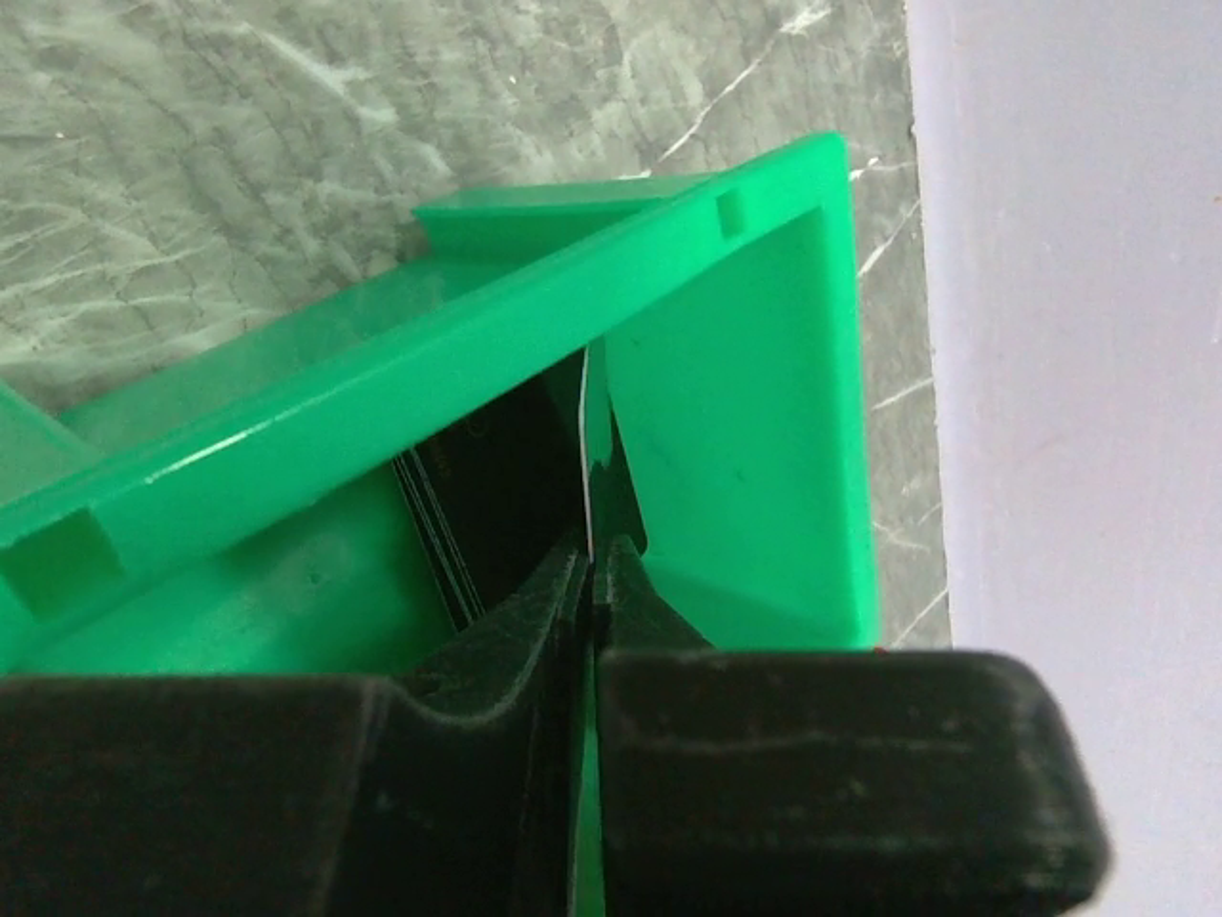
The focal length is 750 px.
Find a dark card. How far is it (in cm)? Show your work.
Position in the image: (468, 507)
Endpoints: (425, 545), (577, 457)
Apparent size = √((577 - 425)² + (545 - 457)²) = 176 px
Real size ≈ 4.0 cm
Distance from the camera = focal length × real size / apparent size = 750 × 4.0 / 176 = 17.0 cm
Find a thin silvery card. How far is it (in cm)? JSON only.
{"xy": [583, 421], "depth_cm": 17.3}
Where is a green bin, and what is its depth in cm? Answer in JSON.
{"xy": [747, 363], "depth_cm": 15.2}
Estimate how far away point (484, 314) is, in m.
0.08
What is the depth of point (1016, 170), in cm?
32.5
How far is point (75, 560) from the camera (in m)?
0.06
